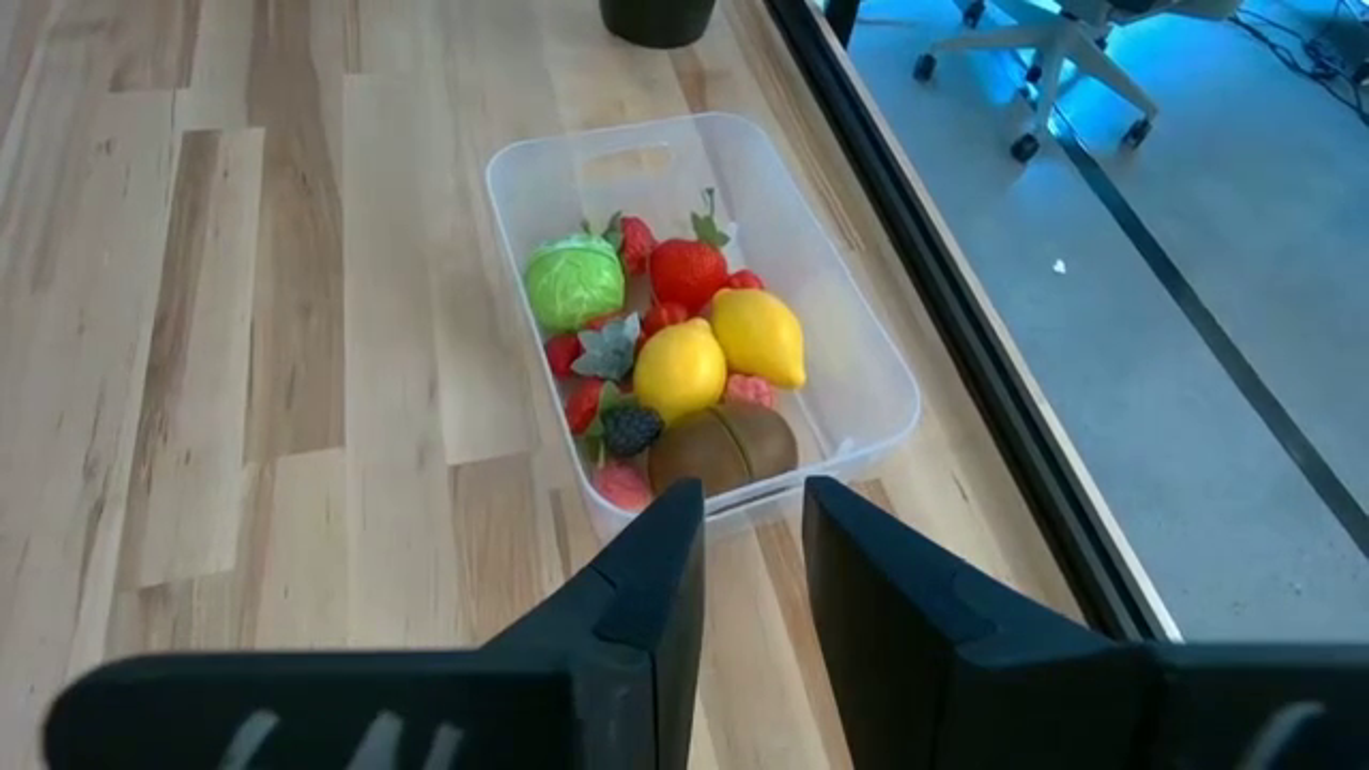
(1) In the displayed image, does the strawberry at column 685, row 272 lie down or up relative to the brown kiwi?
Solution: Up
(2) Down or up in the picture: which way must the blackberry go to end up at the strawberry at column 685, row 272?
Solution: Up
